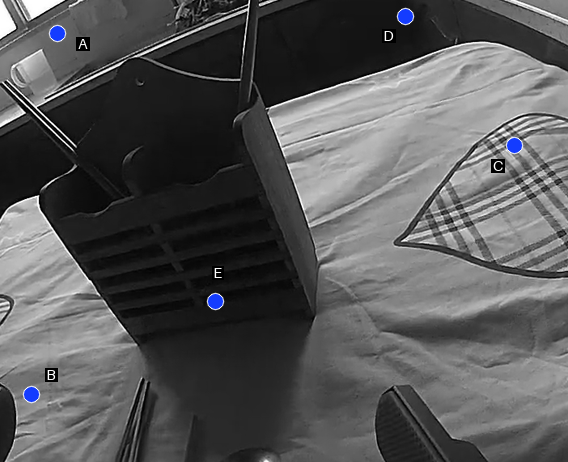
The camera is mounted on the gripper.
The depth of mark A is 181.3 centimetres.
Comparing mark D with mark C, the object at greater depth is mark D.
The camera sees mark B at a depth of 34.3 centimetres.
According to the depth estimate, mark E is 33.2 centimetres from the camera.
